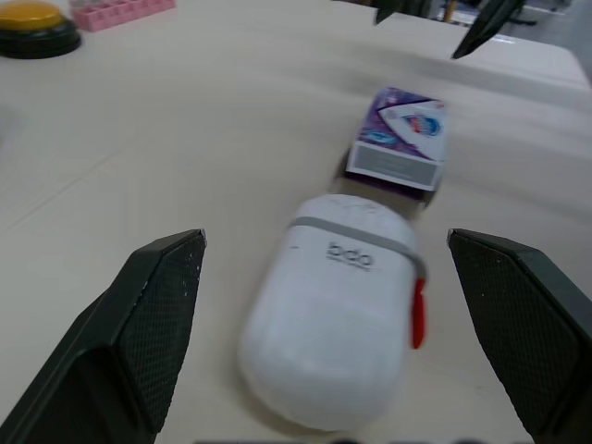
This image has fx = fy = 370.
* **pixel (x=475, y=323) distance from lens:** 89 millimetres
* **est. distance pixel (x=56, y=201) to the case @ (x=339, y=313):** 179 millimetres
* **depth reading for the case @ (x=339, y=313):** 130 millimetres
* **larger camera distance pixel (x=336, y=398) or pixel (x=129, y=279):** pixel (x=336, y=398)
* **true distance pixel (x=389, y=395) to pixel (x=475, y=323):** 49 millimetres
* **pixel (x=536, y=290) observed depth:** 66 millimetres
* **pixel (x=56, y=201) depth (from camera):** 208 millimetres
* **pixel (x=389, y=395) camera distance:** 122 millimetres
